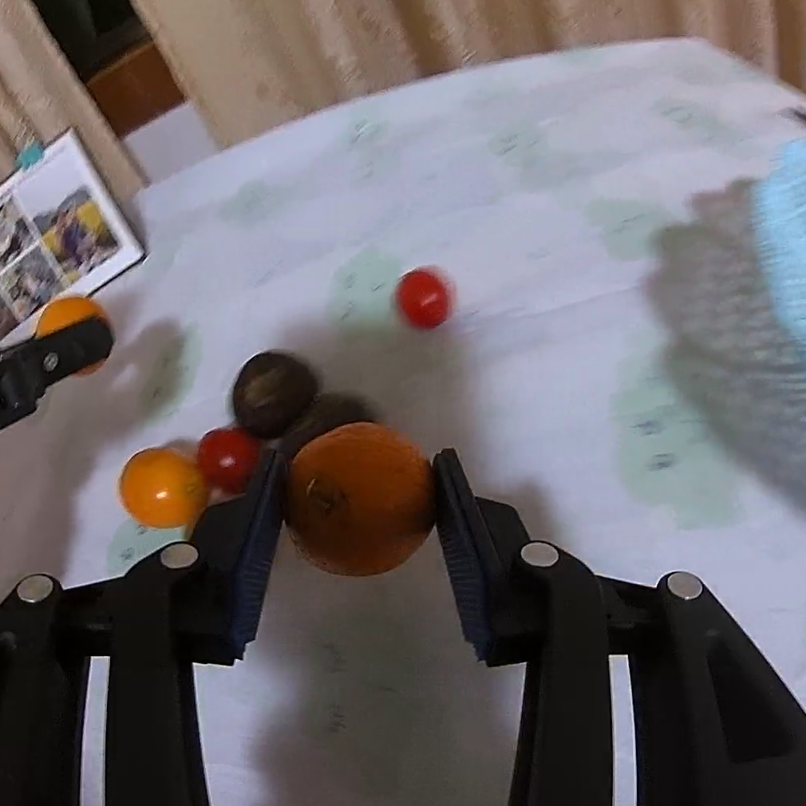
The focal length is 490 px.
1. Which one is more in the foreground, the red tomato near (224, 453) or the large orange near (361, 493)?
the large orange
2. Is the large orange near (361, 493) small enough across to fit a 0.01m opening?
no
